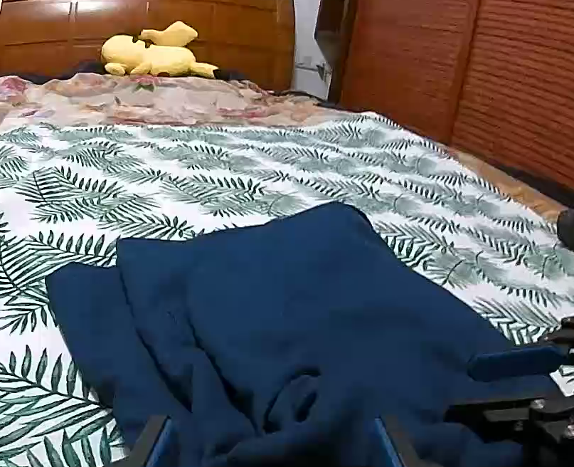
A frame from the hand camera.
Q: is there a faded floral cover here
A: yes
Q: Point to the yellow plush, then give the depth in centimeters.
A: (156, 50), 154.6 cm
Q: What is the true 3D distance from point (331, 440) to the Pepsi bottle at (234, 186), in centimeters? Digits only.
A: no Pepsi bottle in view
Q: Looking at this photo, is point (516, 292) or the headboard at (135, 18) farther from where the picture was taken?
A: headboard at (135, 18)
